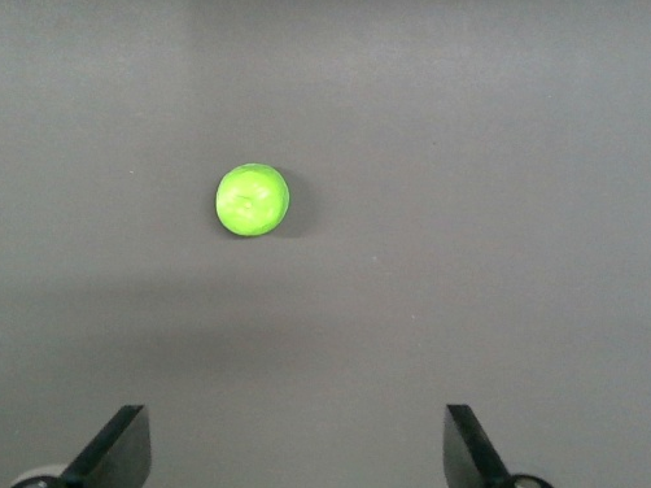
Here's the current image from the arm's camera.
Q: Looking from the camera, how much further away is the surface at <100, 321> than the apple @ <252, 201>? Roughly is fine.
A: 91 millimeters
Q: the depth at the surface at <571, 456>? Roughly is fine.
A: 655 millimeters
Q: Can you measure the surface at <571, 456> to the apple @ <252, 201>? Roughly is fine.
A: 530 millimeters
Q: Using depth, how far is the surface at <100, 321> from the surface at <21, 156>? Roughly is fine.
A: 208 millimeters
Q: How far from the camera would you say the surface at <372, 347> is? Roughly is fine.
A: 614 millimeters
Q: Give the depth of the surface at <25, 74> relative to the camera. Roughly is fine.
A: 532 millimeters
